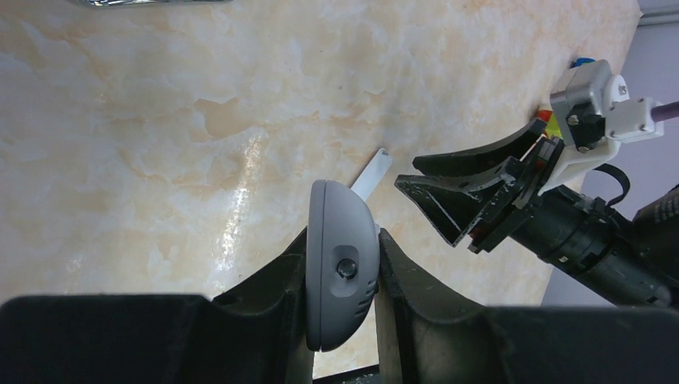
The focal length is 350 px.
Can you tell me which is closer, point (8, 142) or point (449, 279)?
point (8, 142)

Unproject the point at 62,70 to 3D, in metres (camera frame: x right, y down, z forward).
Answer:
(-0.157, -0.067, 0.190)

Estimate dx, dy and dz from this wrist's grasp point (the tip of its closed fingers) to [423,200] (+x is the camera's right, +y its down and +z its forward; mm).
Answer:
(72, -12, 167)

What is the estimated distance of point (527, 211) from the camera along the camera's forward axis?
235 millimetres

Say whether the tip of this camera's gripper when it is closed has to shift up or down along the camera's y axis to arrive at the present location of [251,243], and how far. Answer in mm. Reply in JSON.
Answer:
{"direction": "down", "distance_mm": 24}

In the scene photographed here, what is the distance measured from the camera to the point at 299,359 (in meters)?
0.086

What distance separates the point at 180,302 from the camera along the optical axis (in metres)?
0.034

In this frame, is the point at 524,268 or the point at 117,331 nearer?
the point at 117,331

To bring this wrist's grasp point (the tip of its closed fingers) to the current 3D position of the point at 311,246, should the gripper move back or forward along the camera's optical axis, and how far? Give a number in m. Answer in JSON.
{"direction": "back", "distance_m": 0.061}

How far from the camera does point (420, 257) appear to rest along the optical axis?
44.2 centimetres

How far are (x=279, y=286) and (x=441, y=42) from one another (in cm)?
35.8

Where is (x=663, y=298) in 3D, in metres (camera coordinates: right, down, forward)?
(0.213, 0.071, 0.229)

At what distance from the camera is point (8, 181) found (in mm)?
188

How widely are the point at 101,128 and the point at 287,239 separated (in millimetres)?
162

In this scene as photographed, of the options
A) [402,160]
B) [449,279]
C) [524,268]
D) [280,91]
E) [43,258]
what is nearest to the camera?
[43,258]

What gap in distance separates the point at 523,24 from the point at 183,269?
1.625 feet

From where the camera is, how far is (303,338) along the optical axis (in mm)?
93

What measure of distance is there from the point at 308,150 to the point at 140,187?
13.1cm

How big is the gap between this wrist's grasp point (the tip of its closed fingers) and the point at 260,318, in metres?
0.099

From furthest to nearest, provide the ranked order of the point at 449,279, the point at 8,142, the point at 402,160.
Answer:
the point at 449,279, the point at 402,160, the point at 8,142

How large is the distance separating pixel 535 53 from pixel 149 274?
54.6 centimetres

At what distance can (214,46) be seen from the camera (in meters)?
0.234

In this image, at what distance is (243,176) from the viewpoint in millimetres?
270

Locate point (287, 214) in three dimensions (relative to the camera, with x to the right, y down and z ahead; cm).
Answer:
(-5.0, 2.0, 30.4)

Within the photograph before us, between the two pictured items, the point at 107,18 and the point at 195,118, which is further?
the point at 195,118

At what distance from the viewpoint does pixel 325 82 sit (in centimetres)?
29.5
